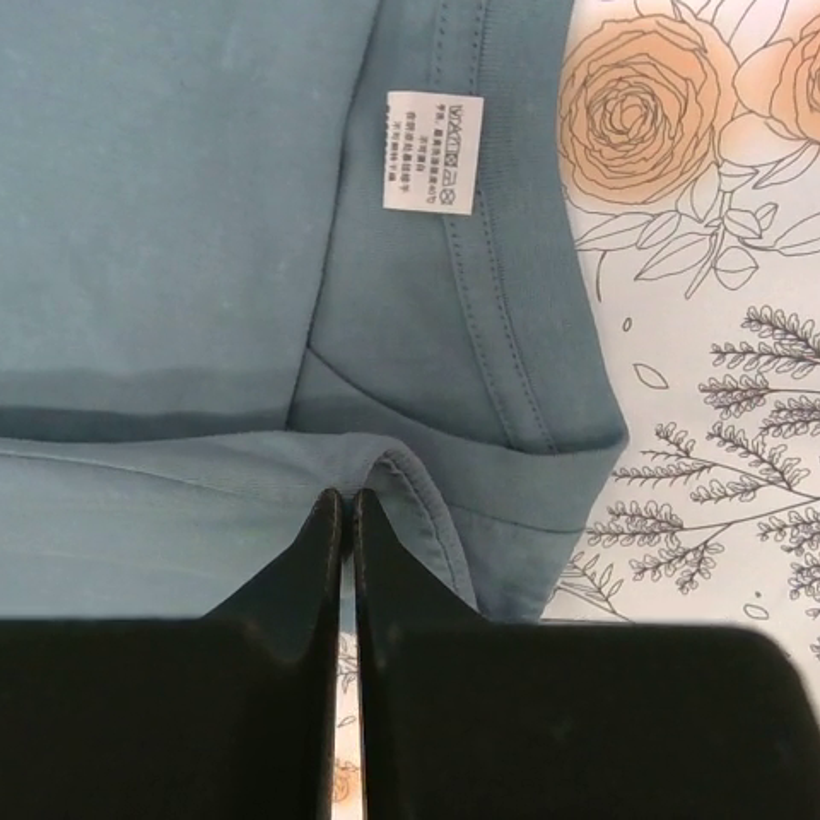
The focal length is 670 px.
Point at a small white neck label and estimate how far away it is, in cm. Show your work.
Pixel: (433, 128)
Edges: (428, 210), (436, 94)
Span in pixels = √((436 − 428)² + (210 − 94)²) = 116 px
True span ≈ 2.5 cm
Depth = focal length × true span / span in pixels = 670 × 2.5 / 116 = 14.4 cm
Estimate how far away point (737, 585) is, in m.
0.184
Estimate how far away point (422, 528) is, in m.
0.182
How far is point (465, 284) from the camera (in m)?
0.165
